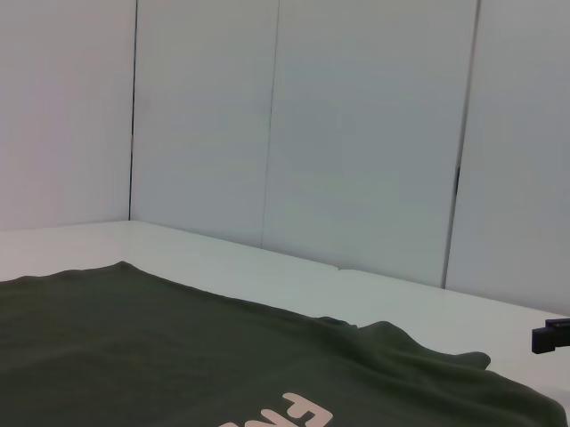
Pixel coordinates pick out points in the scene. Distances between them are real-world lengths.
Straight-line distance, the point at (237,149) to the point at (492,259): 52.0 cm.
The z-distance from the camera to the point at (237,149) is 108.6 cm.
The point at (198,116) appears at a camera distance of 113.1 cm.
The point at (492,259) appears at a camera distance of 83.4 cm.
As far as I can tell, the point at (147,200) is 123.4 cm from the camera.
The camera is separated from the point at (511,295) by 82.4 cm.
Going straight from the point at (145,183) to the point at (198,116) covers 21.5 cm.
